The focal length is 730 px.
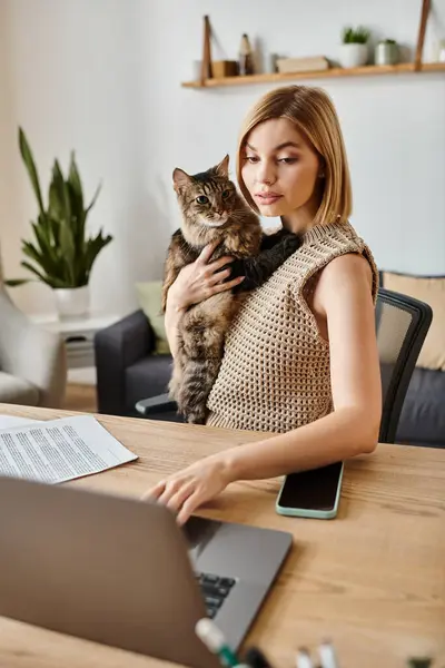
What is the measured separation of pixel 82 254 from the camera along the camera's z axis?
3516 millimetres

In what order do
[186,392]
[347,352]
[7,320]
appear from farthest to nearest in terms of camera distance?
1. [7,320]
2. [186,392]
3. [347,352]

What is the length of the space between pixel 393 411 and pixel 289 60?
212cm

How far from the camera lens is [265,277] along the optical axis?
142 centimetres

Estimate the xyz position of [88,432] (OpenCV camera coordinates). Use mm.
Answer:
(-238, 175, 1300)

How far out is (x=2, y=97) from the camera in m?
3.79

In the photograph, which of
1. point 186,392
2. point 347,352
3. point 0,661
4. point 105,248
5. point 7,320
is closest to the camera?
point 0,661

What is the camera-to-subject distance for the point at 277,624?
78cm

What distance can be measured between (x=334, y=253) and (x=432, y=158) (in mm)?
2235

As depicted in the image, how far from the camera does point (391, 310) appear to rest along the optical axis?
1630mm

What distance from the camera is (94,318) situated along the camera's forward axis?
149 inches

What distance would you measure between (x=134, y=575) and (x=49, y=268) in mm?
2991

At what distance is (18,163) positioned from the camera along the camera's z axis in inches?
152

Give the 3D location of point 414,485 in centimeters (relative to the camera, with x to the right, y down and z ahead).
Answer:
(28, 22, 108)

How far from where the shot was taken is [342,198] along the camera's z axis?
1.33 meters

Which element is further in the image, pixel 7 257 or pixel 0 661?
pixel 7 257

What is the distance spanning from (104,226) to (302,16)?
1.41 m

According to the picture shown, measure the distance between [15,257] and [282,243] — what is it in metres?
2.88

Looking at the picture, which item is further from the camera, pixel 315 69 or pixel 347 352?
pixel 315 69

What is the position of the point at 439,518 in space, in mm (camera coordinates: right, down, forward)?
(293, 248, 987)

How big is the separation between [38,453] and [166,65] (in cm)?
277

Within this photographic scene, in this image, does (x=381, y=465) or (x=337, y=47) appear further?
(x=337, y=47)

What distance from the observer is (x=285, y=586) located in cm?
84
